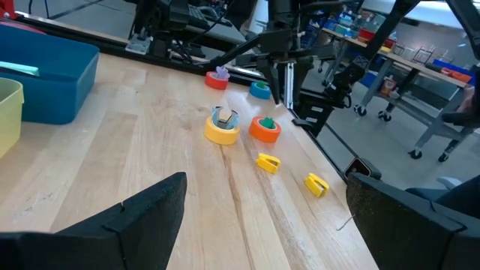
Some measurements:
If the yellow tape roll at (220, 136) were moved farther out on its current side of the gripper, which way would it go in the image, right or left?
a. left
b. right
a.
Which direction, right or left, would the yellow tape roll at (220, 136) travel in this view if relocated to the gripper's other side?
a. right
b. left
a.
